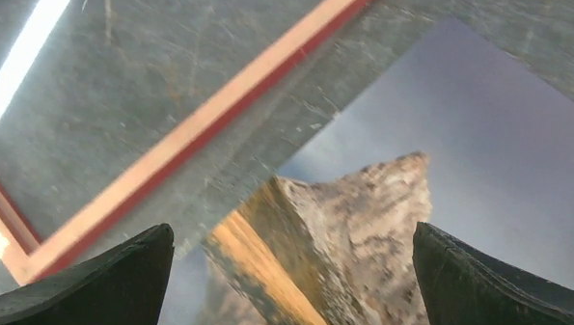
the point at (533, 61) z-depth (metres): 0.316
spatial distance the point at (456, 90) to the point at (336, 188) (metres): 0.115
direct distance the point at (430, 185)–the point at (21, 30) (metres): 0.361
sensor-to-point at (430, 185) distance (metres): 0.282
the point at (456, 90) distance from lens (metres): 0.304
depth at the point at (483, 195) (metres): 0.274
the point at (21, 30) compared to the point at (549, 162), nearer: point at (549, 162)
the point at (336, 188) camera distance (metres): 0.291
